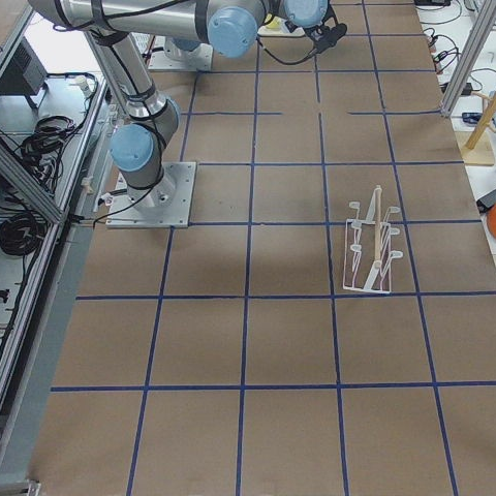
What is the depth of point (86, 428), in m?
0.900
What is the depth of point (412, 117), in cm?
140.2
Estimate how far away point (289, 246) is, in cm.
114.1
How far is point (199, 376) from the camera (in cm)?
95.7
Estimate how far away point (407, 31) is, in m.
1.675
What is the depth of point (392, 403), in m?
0.924
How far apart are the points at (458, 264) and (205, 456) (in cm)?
84.0
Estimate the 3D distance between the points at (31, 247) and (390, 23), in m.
1.992
